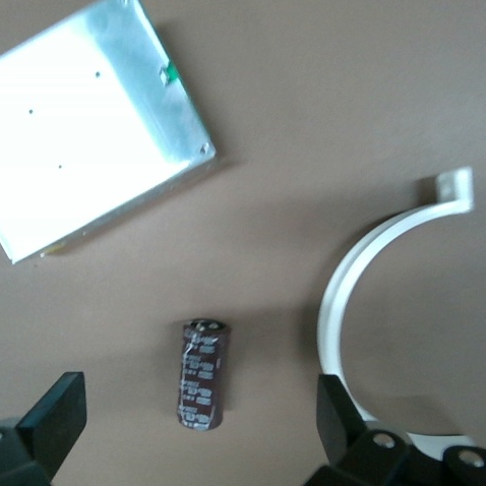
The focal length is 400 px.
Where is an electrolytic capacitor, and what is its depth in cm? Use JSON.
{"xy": [202, 375], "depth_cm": 23.4}
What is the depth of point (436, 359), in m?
0.256
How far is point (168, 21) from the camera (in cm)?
24.1
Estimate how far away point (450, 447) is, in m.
0.101
